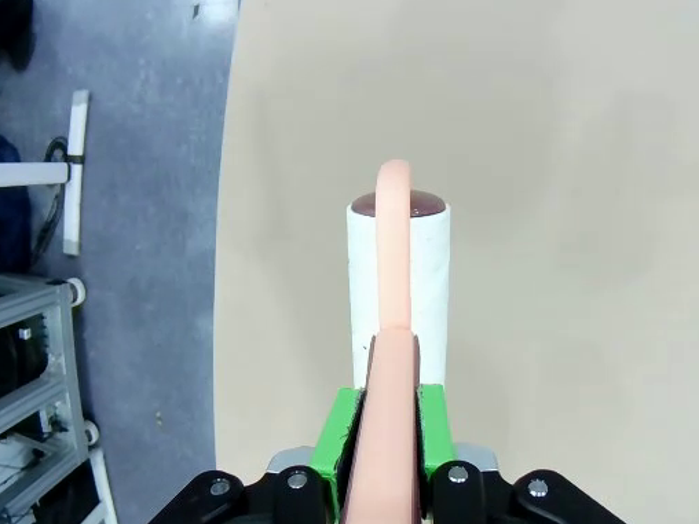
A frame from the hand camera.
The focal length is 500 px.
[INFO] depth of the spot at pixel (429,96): 34.9 cm
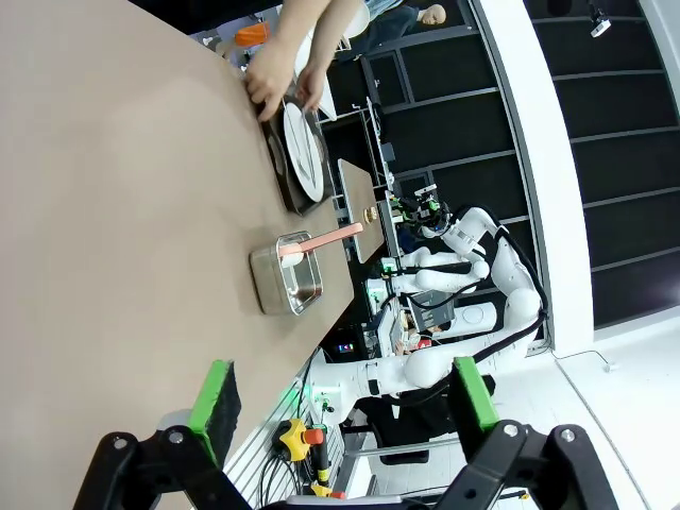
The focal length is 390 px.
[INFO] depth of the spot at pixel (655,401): 248.6 cm
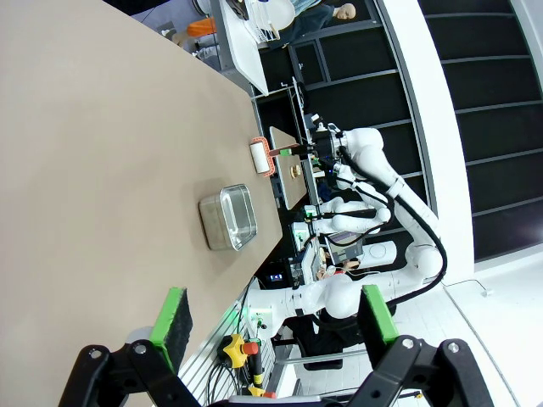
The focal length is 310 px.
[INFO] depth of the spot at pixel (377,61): 361.5 cm
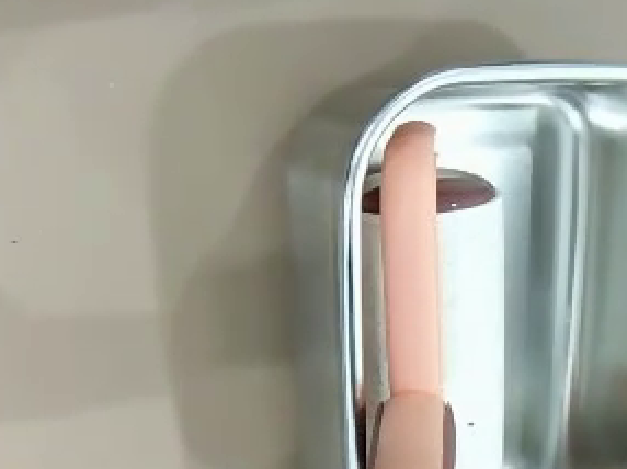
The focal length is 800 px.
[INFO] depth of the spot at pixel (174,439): 22.1 cm
